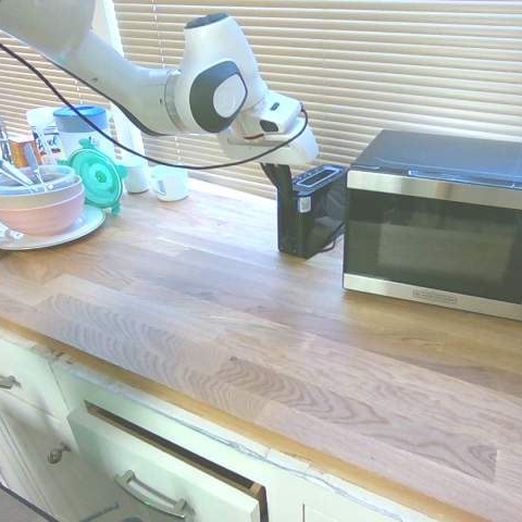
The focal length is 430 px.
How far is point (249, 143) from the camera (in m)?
0.767
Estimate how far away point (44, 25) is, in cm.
40.7
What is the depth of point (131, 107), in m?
0.620
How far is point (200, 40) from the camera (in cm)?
58.7
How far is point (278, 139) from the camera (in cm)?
72.5
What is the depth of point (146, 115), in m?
0.625
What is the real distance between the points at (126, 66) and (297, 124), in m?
0.256
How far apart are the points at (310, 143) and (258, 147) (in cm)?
10.5
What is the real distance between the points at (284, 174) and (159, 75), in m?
0.272
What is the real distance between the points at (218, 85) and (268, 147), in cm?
18.1
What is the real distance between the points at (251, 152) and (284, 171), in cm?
6.7
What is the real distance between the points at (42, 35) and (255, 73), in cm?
29.8
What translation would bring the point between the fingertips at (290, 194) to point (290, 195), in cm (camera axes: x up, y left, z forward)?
-0.5, -0.1, -1.6
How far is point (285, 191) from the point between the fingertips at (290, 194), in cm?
2.0
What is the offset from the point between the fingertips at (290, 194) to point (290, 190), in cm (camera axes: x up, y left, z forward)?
0.3, -0.2, -2.1
